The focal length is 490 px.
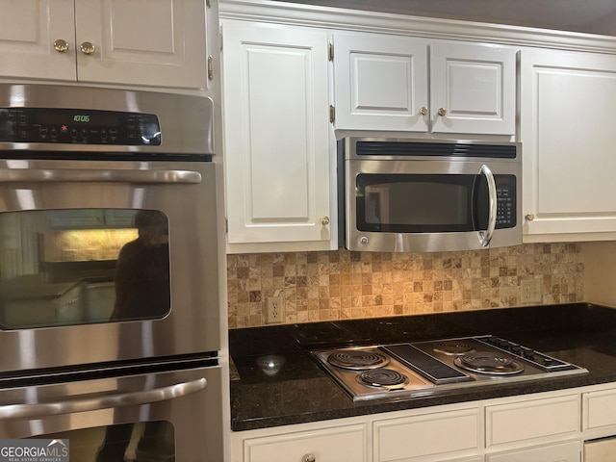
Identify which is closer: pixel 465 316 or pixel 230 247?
pixel 230 247

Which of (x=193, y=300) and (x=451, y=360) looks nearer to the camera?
(x=193, y=300)

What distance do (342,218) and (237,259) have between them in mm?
510

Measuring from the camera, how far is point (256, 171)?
170 centimetres

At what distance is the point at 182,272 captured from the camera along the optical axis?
1303 millimetres

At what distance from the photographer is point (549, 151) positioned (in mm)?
1992

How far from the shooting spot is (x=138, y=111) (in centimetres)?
127

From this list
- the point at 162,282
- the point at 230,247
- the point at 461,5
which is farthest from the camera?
the point at 461,5

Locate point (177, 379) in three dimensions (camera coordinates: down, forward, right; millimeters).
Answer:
(395, 1307, -347)

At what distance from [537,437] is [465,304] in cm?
71

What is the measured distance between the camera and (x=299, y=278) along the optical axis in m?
2.09

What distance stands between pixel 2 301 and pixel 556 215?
196 centimetres

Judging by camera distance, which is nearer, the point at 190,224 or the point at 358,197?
the point at 190,224

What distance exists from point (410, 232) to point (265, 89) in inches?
28.3

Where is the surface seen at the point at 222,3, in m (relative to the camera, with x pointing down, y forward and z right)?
(-0.76, 1.64, -0.28)

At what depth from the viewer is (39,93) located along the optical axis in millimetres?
1205

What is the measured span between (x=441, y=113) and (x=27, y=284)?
147 centimetres

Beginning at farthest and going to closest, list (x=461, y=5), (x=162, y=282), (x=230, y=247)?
(x=461, y=5), (x=230, y=247), (x=162, y=282)

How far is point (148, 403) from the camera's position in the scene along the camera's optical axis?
1.27 metres

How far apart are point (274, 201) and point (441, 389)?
0.84 metres

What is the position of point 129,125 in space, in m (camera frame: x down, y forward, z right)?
(-0.27, 1.27, -0.46)

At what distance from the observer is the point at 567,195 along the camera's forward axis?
2.02m

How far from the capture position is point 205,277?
1325 millimetres
